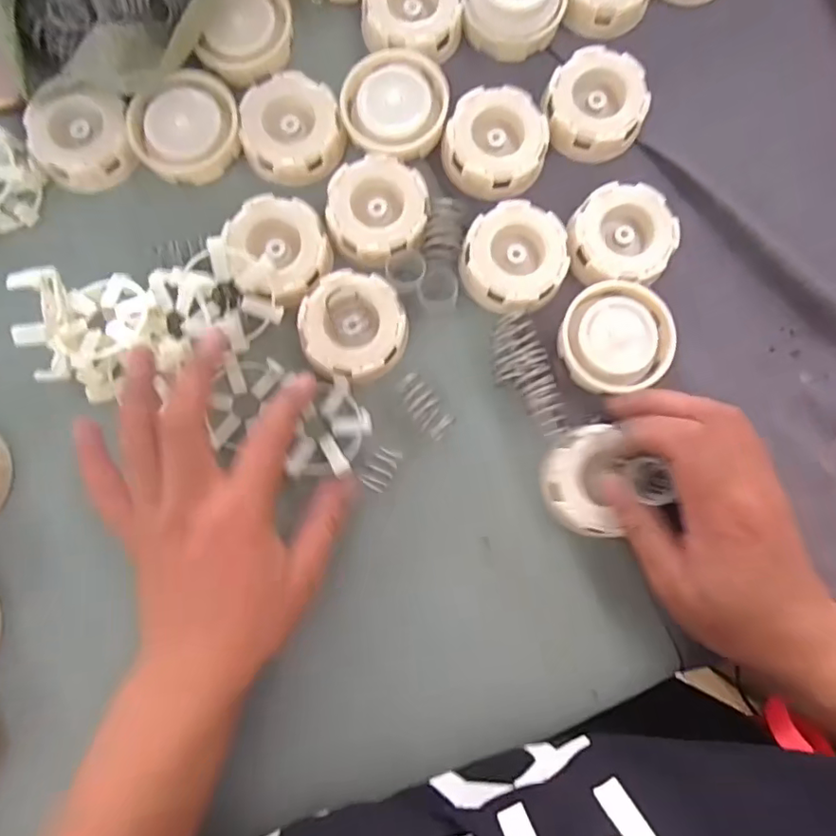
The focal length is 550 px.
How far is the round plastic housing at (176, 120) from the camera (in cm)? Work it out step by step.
Edges: (187, 68), (187, 184)
Actual span ≈ 6.8 cm
Span in the image = 184 − 68 = 116 px
Depth = focal length × actual span / span in the image = 550 × 6.8 / 116 = 32.2 cm
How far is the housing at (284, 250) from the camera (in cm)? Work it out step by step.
Edges: (239, 210), (315, 281)
Actual span ≈ 6.0 cm
Span in the image = √((315 − 239)² + (281 − 210)²) = 104 px
Depth = focal length × actual span / span in the image = 550 × 6.0 / 104 = 31.7 cm
